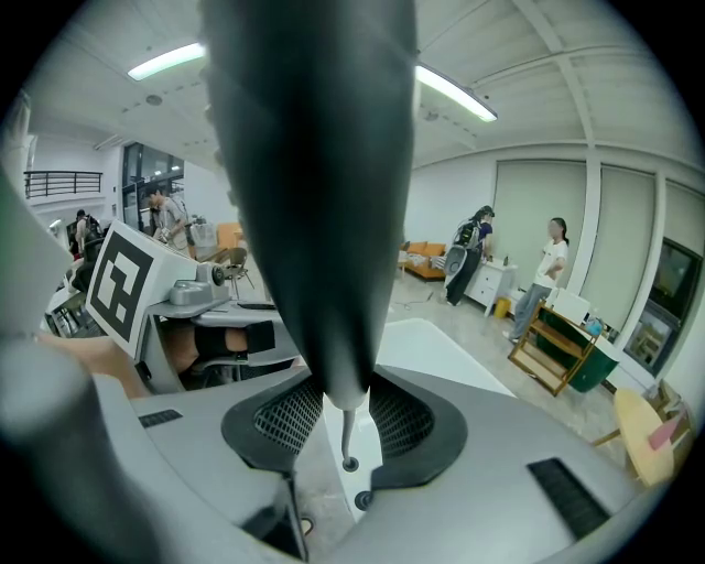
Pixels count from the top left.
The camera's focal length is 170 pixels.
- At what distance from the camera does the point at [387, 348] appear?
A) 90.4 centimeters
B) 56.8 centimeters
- A
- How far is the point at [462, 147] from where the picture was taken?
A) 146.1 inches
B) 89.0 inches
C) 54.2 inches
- B
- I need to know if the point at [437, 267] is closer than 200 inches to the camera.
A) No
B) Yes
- B
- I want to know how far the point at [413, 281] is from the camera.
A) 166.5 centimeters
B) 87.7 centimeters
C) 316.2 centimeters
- C
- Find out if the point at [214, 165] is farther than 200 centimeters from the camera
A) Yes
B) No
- A
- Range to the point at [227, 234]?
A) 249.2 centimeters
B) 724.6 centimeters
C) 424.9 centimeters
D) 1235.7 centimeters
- C
